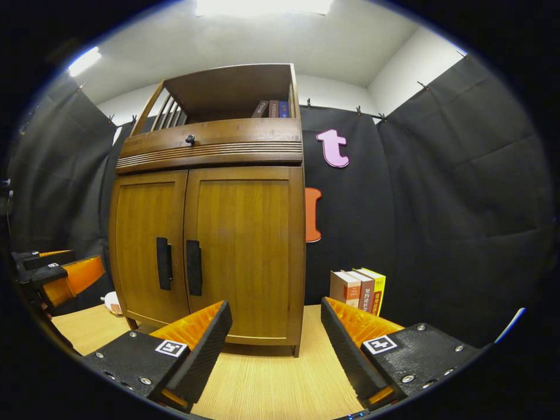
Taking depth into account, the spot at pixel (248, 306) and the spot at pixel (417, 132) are 1.264 m apart.
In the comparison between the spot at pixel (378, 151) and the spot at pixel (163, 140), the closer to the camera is the spot at pixel (163, 140).
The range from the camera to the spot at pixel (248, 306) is 0.384 m.
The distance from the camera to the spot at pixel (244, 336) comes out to 0.371 m.
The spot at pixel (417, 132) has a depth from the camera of 0.798 m.
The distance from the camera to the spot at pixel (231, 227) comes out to 0.409 m.
